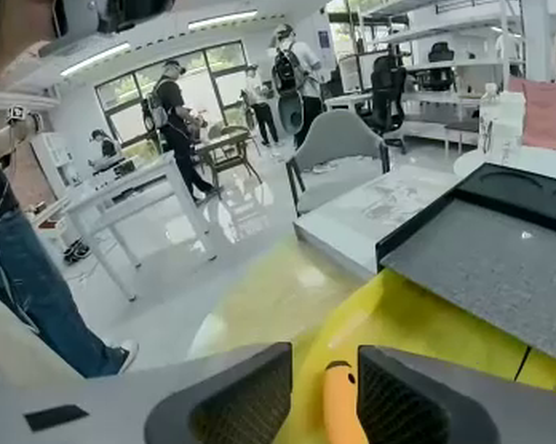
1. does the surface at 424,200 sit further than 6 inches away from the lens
Yes
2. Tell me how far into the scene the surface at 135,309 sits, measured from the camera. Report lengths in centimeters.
176.5 centimeters
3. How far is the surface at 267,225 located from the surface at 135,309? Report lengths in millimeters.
1316 millimeters
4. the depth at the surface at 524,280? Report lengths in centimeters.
12.4 centimeters
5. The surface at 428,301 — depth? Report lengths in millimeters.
198 millimeters
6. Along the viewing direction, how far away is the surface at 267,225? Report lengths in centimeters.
227.6 centimeters
